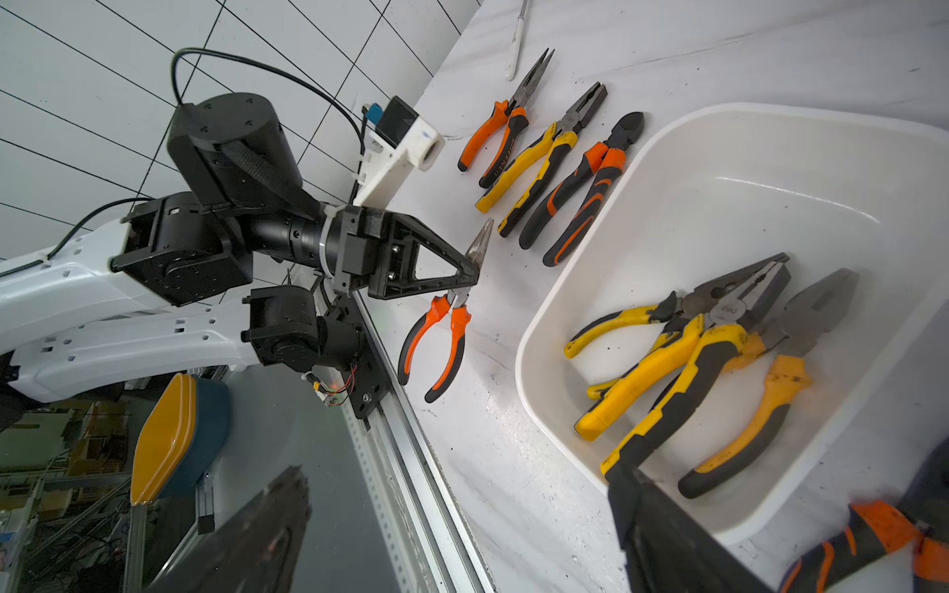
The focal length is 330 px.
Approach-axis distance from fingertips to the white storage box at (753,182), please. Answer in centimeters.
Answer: 20.5 centimeters.
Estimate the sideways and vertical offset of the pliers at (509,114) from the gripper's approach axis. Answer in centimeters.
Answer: Shift 5.9 centimeters right and 9.3 centimeters up.
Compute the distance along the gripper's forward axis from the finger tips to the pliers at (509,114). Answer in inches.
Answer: Still 16.5 inches.
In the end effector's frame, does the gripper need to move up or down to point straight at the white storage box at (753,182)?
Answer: You'd move up.
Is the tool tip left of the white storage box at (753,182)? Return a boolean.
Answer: True
